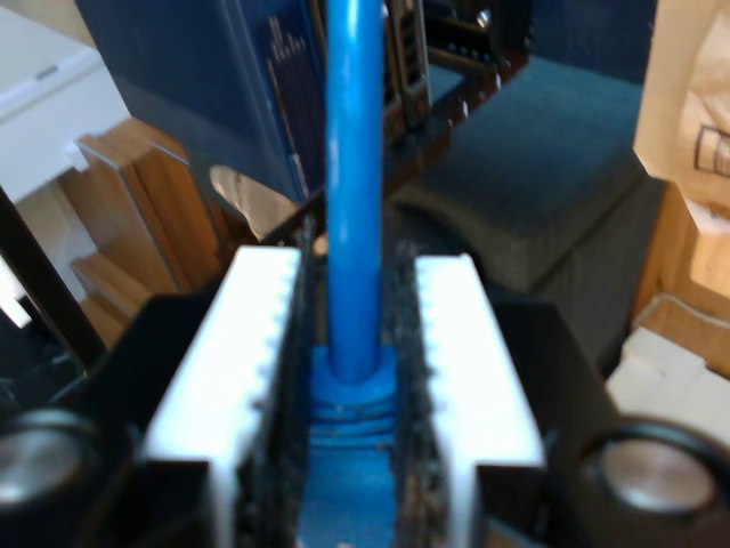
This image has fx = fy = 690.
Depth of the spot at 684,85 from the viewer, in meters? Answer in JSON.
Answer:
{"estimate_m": 0.478}
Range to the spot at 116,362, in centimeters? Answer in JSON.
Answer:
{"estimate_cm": 8.1}
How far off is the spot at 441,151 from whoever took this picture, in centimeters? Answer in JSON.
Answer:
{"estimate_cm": 54.9}
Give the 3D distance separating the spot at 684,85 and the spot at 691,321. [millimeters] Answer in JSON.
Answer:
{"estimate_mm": 1566}
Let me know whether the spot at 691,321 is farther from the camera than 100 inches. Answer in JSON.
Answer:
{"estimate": false}
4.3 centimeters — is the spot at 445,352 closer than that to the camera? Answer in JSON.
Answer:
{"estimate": false}
